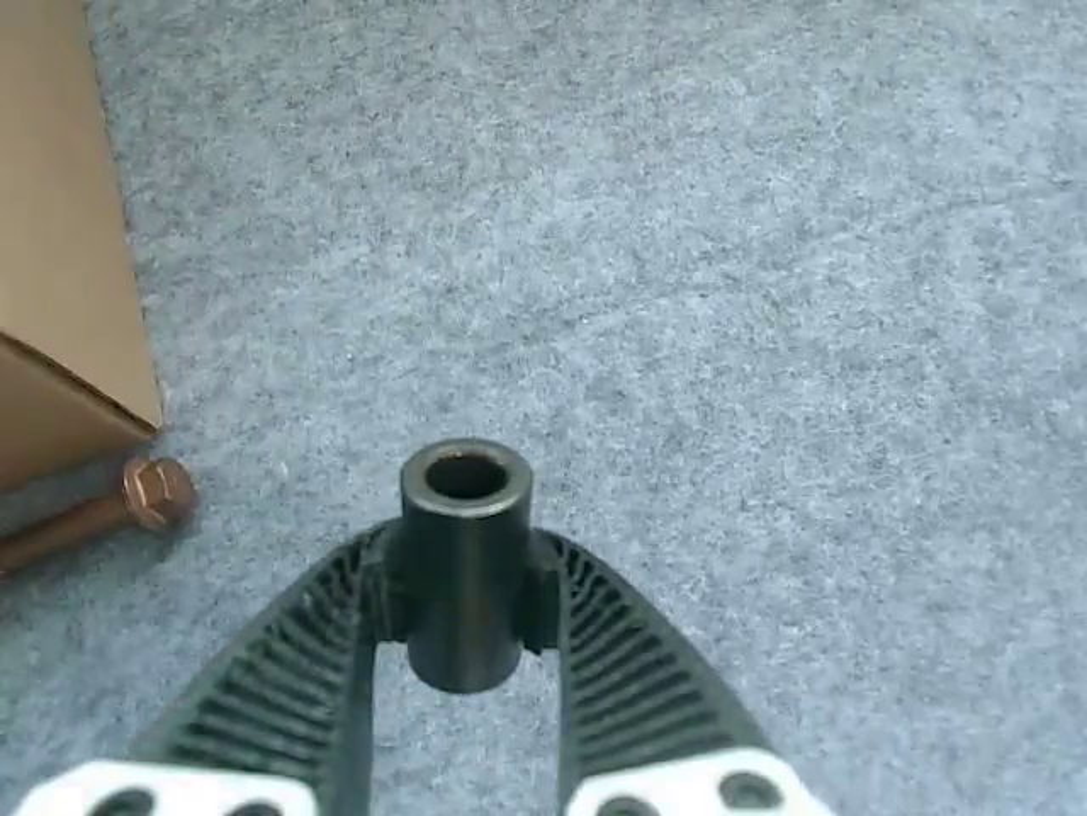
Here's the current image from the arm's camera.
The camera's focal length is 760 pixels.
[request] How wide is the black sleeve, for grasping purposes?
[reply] About 1.9 cm.
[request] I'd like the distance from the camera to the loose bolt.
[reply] The loose bolt sits about 18.9 cm away.
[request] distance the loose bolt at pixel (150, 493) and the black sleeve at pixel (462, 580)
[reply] Roughly 11.8 cm in a straight line.
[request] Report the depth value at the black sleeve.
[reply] I'd say 10.9 cm.
